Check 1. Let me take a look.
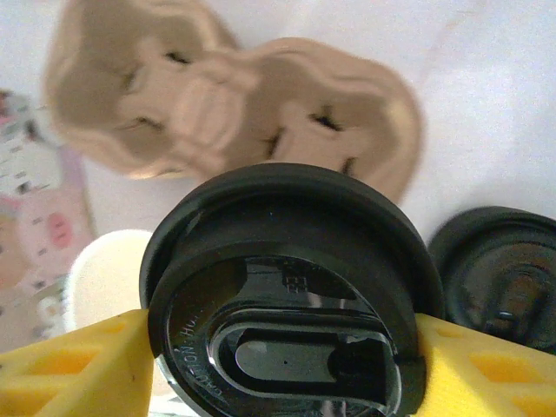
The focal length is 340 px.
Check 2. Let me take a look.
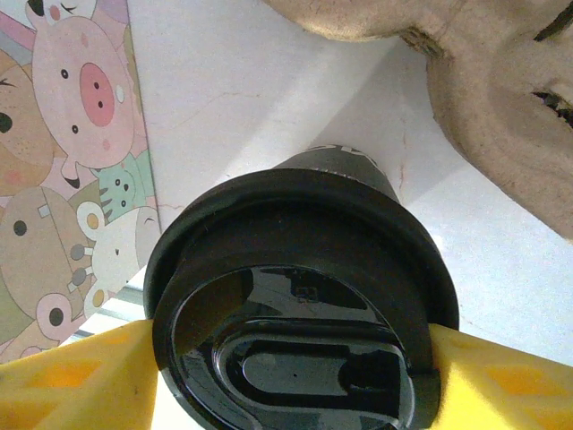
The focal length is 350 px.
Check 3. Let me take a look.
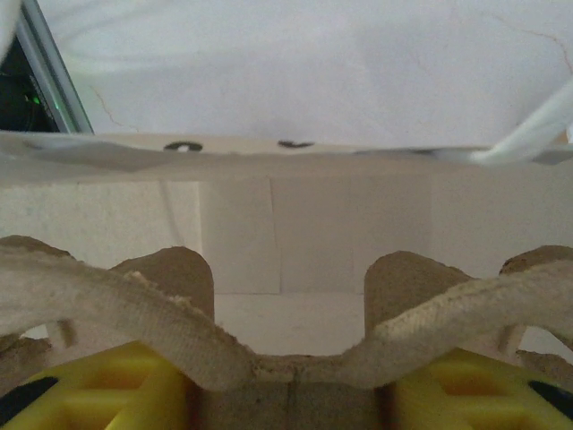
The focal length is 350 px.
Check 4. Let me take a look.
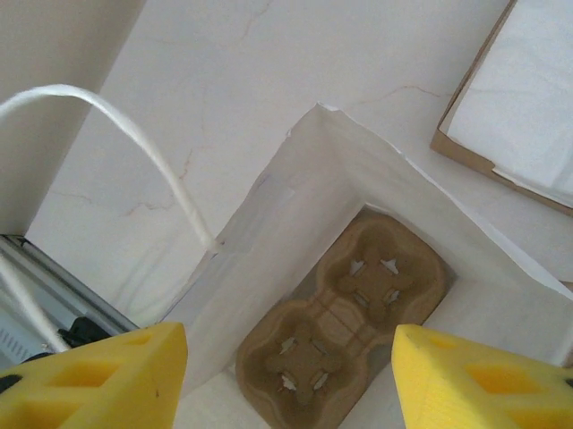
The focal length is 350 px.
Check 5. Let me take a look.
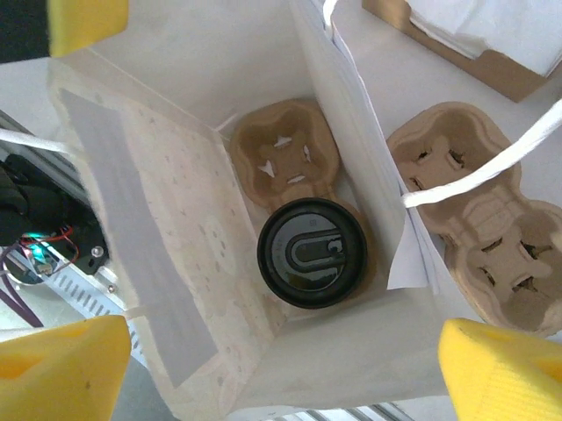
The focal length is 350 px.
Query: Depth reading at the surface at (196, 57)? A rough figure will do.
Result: About 9 inches.
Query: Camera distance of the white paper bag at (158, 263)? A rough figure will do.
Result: About 7 inches.
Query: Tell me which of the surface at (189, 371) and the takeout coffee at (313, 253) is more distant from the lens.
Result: The takeout coffee at (313, 253).
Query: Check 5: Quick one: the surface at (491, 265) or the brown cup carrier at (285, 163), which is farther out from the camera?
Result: The brown cup carrier at (285, 163).
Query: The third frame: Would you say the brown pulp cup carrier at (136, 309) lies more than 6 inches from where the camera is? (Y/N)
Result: N.
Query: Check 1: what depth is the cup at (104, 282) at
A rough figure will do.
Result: About 7 inches.
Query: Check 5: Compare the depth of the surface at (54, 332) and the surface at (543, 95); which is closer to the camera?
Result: The surface at (54, 332).
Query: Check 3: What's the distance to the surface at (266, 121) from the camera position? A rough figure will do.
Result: About 13 inches.
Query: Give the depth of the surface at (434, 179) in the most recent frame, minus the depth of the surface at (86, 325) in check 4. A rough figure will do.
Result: -5 inches.
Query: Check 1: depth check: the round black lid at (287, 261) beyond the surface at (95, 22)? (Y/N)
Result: N.
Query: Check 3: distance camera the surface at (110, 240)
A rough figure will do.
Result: About 13 inches.
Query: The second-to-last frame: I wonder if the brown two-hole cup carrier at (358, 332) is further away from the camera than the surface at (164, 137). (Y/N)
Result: N.
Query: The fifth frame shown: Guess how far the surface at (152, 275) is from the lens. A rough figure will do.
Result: About 7 inches.
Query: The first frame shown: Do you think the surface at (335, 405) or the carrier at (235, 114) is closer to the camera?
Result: The surface at (335, 405).
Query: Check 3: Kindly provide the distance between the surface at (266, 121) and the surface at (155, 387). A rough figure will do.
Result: About 11 inches.
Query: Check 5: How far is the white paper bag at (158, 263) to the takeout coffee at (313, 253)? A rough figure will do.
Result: About 5 inches.
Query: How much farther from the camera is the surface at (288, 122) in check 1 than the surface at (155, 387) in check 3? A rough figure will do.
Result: 6 inches.
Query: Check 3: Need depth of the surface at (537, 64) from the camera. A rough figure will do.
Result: About 12 inches.
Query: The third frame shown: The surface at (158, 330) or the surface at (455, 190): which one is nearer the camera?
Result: The surface at (158, 330).
